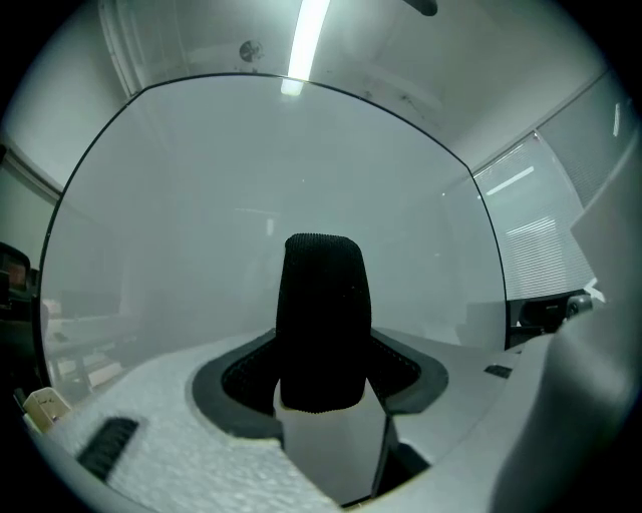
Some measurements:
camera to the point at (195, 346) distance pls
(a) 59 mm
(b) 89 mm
(b) 89 mm
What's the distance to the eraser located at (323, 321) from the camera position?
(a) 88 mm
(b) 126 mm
(a) 88 mm
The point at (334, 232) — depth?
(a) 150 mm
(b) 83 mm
(a) 150 mm
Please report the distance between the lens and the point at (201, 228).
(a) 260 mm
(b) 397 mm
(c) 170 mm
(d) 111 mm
(d) 111 mm
